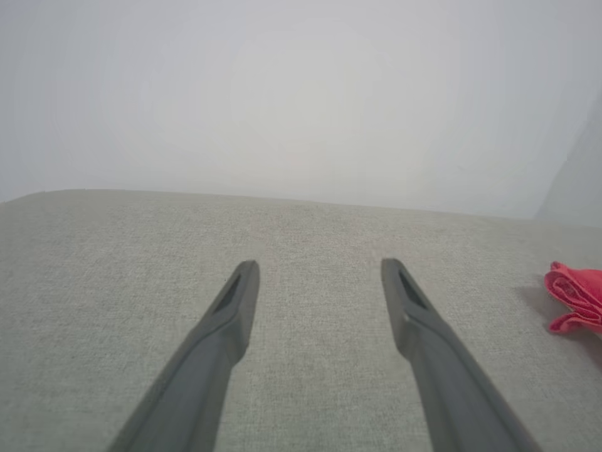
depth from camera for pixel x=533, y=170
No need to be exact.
65 cm

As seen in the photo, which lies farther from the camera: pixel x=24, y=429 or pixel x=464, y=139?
Pixel x=464, y=139

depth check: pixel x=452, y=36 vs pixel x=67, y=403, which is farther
Pixel x=452, y=36

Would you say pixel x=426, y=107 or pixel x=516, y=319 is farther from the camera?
Pixel x=426, y=107

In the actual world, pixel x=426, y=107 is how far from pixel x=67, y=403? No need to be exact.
64 cm

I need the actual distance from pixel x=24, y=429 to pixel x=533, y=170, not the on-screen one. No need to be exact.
87 cm

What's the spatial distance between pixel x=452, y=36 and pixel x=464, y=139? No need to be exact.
20 cm

